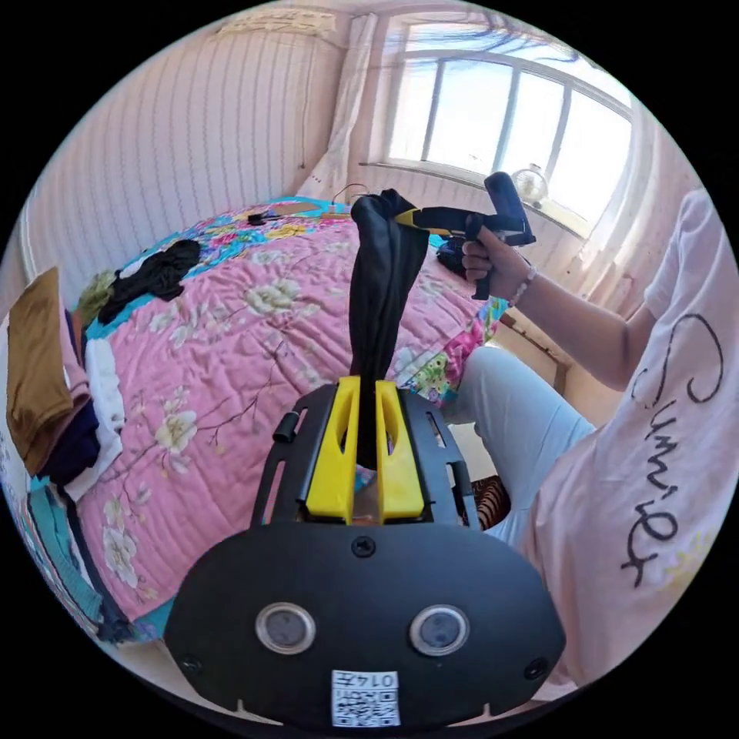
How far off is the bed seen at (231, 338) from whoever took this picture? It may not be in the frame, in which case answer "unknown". Approx. 511 mm
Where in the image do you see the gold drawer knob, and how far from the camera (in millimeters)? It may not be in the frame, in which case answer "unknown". unknown
